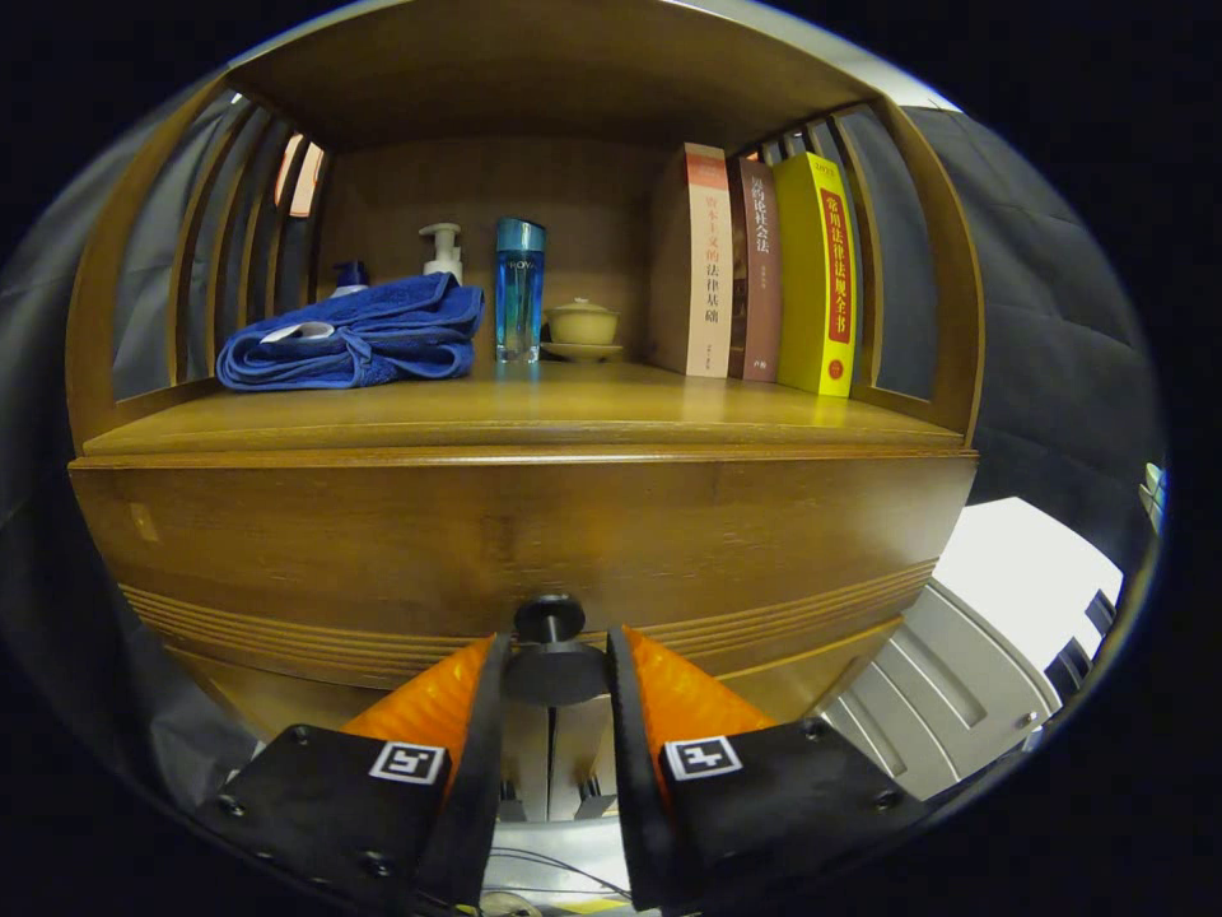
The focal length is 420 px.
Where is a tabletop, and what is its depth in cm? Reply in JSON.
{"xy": [541, 413], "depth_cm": 16.9}
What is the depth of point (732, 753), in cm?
6.1
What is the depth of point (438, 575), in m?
0.155
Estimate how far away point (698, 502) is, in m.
0.159
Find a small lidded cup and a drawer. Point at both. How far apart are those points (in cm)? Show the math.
Small lidded cup: at (582, 321), depth ~ 40.8 cm
Drawer: at (363, 548), depth ~ 15.0 cm
Difference in the image plane ~ 24.1 cm
Depth difference = 40.8 - 15.0 = 25.8 cm
Distance = sqrt(difference in the image plane**2 + depth difference**2) = sqrt(24.1**2 + 25.8**2) = 35.3 cm
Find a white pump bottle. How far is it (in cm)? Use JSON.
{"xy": [443, 251], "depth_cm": 40.4}
